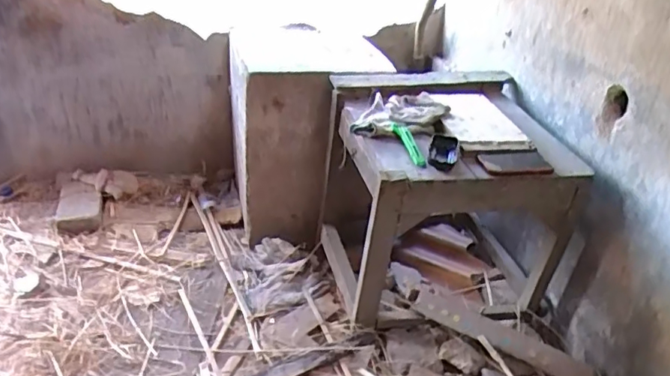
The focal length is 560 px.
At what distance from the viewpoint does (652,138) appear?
98.6 centimetres

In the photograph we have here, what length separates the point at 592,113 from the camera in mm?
1116

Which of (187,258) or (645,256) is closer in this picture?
(645,256)

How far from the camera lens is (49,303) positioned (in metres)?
1.199

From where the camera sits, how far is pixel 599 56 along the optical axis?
107.2 cm

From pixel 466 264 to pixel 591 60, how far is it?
0.581m

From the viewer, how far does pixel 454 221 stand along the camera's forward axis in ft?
5.204

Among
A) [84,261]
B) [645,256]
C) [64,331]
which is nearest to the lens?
[645,256]

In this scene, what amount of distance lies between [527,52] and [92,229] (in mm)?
1176

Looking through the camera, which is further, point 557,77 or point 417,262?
point 417,262

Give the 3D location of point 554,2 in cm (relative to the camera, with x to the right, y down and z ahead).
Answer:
(47.7, -40.4, 120.9)

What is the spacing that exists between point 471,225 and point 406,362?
1.867 feet

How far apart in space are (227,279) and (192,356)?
238mm

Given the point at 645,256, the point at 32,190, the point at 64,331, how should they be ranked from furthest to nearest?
the point at 32,190
the point at 64,331
the point at 645,256

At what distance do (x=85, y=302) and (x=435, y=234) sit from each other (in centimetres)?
88.1

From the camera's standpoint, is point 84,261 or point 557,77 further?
point 84,261

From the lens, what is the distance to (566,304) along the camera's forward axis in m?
1.304

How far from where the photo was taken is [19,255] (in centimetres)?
139.4

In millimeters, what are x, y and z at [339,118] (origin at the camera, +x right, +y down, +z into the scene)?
(11, -157, 1258)

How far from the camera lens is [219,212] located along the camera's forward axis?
162.2 cm

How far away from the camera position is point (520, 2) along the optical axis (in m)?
1.303

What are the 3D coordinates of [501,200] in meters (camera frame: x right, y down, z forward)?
(0.314, 0.023, 1.046)

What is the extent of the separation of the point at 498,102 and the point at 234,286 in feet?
2.421
